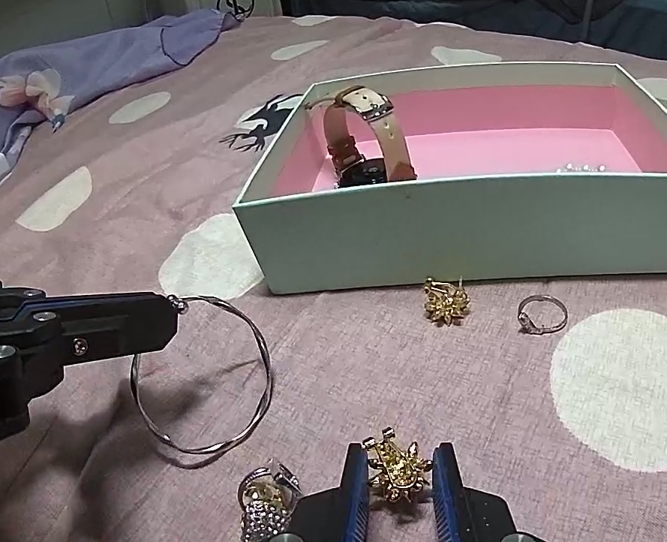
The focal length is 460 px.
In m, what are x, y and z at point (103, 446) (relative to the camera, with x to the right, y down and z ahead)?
(-0.095, 0.065, 0.159)

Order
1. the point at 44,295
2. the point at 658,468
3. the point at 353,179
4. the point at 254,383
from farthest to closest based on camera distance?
the point at 353,179 > the point at 254,383 > the point at 44,295 > the point at 658,468

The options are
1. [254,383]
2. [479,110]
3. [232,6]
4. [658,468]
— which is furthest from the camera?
[232,6]

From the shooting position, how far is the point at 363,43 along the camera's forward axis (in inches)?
18.78

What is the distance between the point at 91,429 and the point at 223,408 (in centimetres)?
6.3

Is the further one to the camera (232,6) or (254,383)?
(232,6)

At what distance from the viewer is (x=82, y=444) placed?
0.162 metres

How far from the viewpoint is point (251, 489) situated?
0.126 metres

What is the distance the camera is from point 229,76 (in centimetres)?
46.8

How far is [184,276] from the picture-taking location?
227mm

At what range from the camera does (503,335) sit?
159mm

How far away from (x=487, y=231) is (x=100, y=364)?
0.177m

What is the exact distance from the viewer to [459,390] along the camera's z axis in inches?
5.70

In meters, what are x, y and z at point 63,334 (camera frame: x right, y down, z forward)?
(-0.077, 0.015, 0.114)

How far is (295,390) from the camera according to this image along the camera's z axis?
16.2 cm

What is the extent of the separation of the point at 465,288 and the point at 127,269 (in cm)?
17.9

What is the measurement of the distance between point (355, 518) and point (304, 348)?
0.095 meters

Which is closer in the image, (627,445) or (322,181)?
(627,445)

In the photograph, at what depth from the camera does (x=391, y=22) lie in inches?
20.92

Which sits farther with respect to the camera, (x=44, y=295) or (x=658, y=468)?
(x=44, y=295)

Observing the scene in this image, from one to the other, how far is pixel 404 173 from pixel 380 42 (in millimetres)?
314

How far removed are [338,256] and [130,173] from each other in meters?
0.229

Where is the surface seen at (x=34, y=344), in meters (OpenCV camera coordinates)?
(-0.078, 0.016, 0.100)
